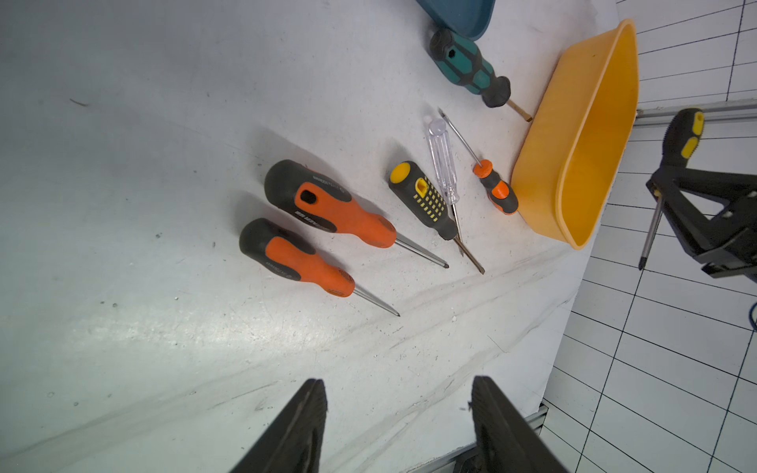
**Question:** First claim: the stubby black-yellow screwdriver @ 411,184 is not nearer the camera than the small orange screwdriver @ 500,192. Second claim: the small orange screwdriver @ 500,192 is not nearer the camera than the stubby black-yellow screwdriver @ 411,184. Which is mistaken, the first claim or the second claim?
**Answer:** the first claim

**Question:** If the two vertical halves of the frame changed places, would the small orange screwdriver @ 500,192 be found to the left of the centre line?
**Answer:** yes

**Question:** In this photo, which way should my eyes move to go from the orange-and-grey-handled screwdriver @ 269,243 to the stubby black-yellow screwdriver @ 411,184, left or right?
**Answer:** right

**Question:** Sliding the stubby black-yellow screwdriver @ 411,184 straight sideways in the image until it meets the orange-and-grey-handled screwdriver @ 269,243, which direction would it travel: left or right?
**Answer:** left

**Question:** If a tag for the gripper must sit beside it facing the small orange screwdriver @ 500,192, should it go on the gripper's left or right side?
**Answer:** right

